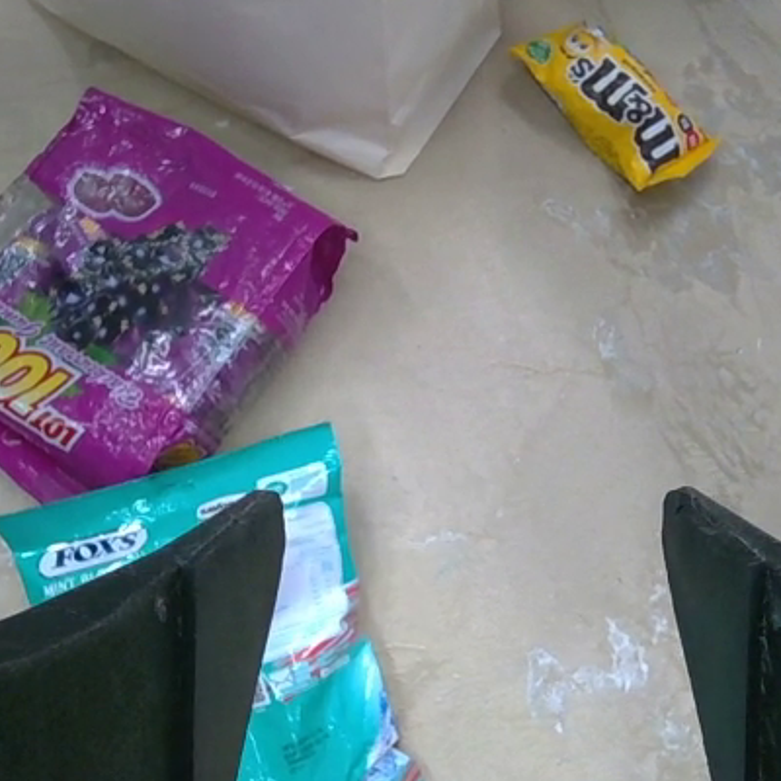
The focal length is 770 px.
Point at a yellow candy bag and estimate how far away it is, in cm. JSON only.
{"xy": [616, 104], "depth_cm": 41.4}
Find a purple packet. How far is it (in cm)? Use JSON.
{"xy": [114, 315], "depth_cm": 32.4}
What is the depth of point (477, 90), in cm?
44.6
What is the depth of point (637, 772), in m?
0.338
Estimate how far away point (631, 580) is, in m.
0.364
